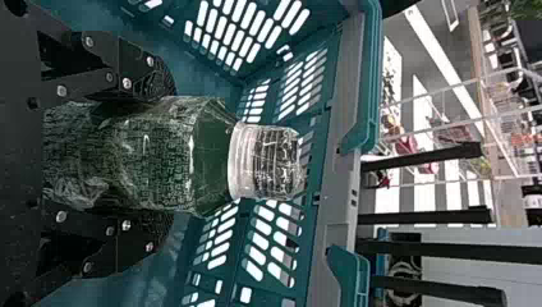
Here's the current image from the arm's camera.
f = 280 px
Prompt: Given 0.9m, is the point at column 414, row 223 nearer the camera than that?
Response: no

Prompt: Given 1m, is the point at column 478, row 262 nearer the camera than that?
Response: no

Prompt: Given 2m, is the point at column 404, row 216 nearer the camera than that?
Response: yes

Prompt: Given 0.7m, is the point at column 292, row 86 nearer the camera than that?
Response: yes

Prompt: Given 3m, is the point at column 430, row 261 nearer the camera than that?
Response: yes

Prompt: Given 0.3m, is the point at column 313, row 152 nearer the camera than that?
Response: yes

